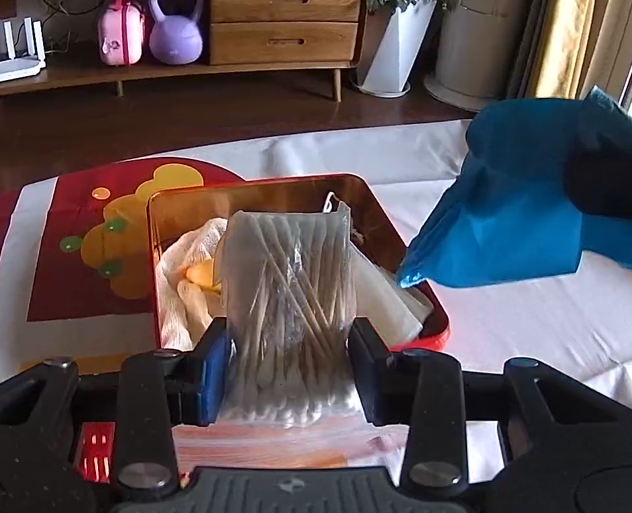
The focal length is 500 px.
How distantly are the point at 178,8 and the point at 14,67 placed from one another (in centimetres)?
59.2

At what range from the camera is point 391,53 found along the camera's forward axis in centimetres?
162.9

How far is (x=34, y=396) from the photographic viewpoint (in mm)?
77

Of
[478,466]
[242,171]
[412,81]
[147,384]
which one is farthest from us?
[412,81]

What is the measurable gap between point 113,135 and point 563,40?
59.45 inches

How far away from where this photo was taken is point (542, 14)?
1413 millimetres

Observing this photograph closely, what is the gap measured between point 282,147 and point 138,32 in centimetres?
110.9

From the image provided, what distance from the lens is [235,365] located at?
0.447 feet

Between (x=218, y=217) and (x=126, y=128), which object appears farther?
(x=126, y=128)

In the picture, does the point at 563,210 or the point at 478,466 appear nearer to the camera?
the point at 563,210

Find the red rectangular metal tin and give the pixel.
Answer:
[428, 333]

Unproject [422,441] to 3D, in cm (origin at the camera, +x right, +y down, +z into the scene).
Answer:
(1.6, 2.8, 6.9)

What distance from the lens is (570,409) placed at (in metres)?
0.077

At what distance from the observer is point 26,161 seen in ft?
4.164

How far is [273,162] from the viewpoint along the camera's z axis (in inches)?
20.48

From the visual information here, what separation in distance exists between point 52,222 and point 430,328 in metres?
0.341

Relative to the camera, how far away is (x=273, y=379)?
13.7cm

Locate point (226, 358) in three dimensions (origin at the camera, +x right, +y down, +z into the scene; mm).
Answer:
(-24, 28, 133)
